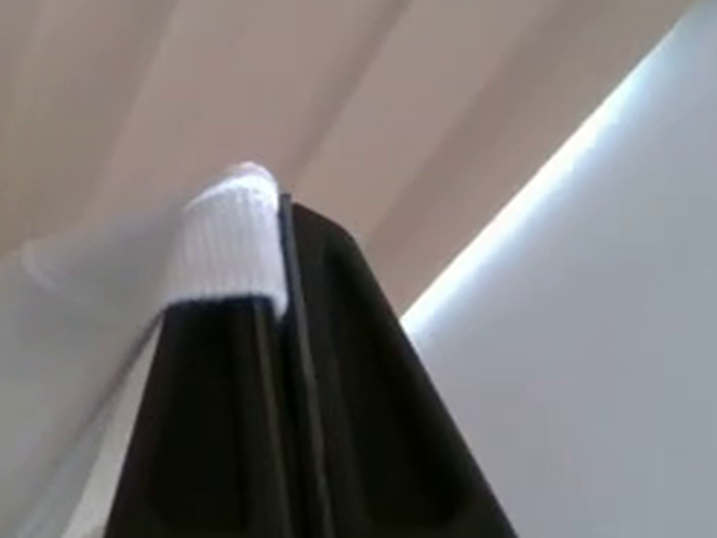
the spot at pixel [414, 247] depth	106.1 centimetres
the spot at pixel [683, 389] z-depth	83.9 centimetres
the spot at pixel [547, 114] depth from viewpoint	93.0 centimetres
